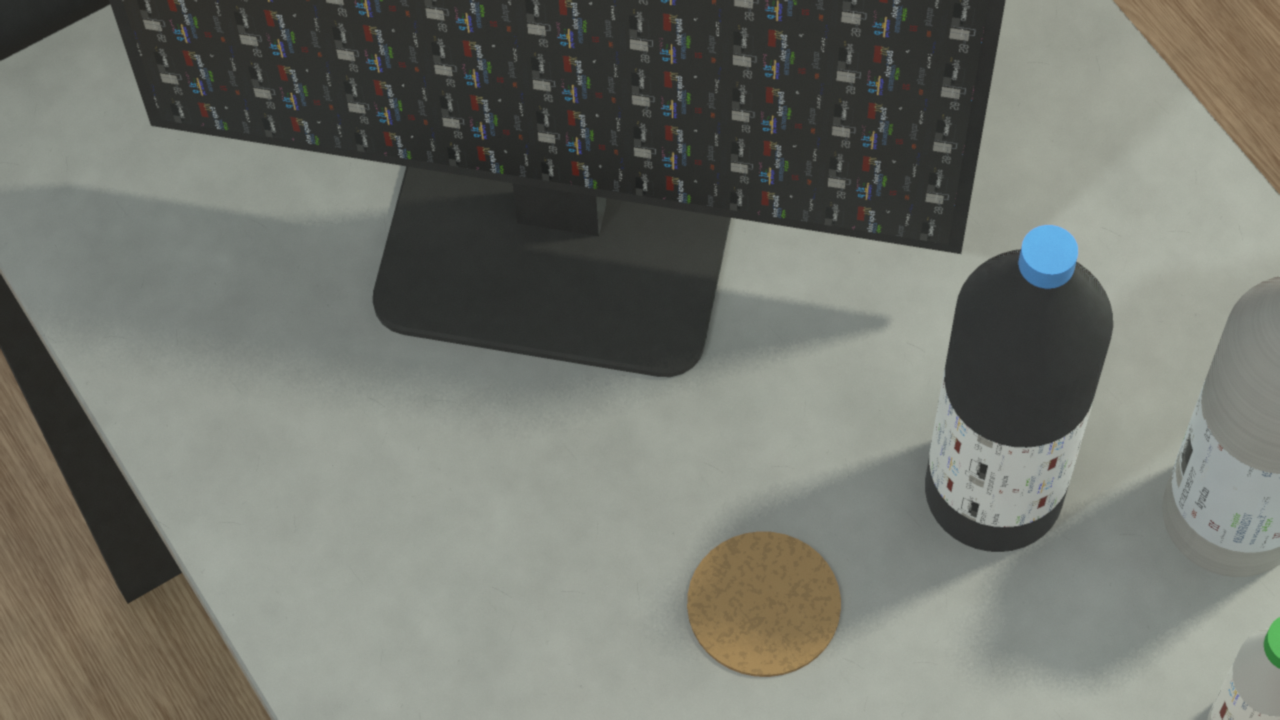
(1) If you measured straight from the coaster at (764, 604) to the bottle at (1017, 392) with a ruler, what would you get, in centimeters? Digits only.
Solution: 26
(2) If you measured straight from pixel (1227, 676) to the monitor at (592, 142) with a ruler, what would you get, in centimeters? Digits only.
Solution: 50
(3) If you measured straight from pixel (795, 46) to pixel (672, 290) with a ruler, what would you get, in centimeters? Digits only.
Solution: 29
(4) If you measured straight from pixel (641, 413) to pixel (804, 557) with a ruler, what would you get, in centimeters? Digits only.
Solution: 14
(5) If you measured straight from pixel (1145, 631) to pixel (661, 246) with a ruler, what would you get, in centimeters? Digits only.
Solution: 40
(6) From where this photo was taken, how far away is the monitor at (592, 142), in centimeters? Digits only.
Solution: 172
(7) Looking at this photo, what's the depth of the coaster at (764, 604), in centimeters? Digits only.
Solution: 173
(8) From the camera's point of view, which is nearer: pixel (672, 290) or the bottle at (1017, 392)?
Solution: bottle at (1017, 392)
